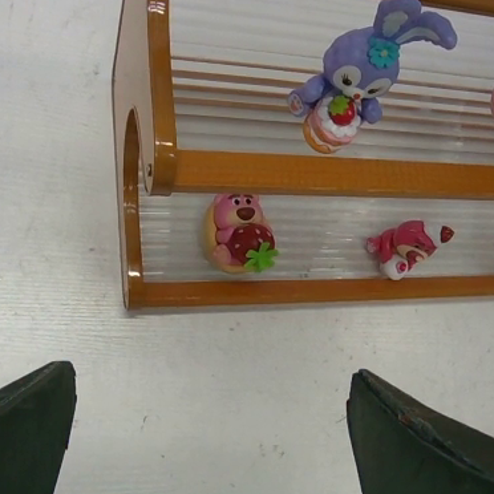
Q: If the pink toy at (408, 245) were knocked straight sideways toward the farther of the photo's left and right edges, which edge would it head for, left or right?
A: left
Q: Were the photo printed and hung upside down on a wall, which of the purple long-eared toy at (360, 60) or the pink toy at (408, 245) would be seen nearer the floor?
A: the purple long-eared toy
